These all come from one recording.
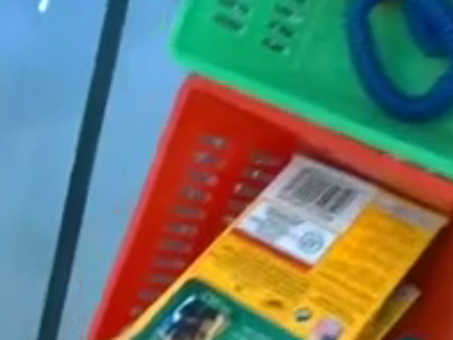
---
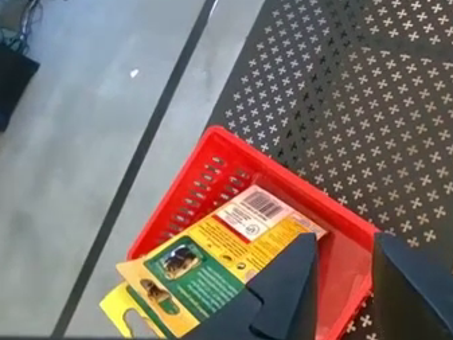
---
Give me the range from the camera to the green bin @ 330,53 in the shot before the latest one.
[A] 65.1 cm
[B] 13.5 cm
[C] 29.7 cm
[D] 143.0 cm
C
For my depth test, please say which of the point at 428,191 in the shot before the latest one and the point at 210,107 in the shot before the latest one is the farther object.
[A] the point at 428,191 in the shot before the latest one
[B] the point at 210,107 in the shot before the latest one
B
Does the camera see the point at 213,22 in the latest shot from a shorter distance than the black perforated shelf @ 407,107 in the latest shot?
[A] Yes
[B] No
B
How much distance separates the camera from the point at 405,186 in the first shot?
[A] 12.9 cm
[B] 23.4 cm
B
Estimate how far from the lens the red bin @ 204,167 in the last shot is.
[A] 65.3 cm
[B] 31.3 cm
B
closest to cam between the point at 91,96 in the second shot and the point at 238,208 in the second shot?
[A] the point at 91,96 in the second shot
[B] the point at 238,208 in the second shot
B
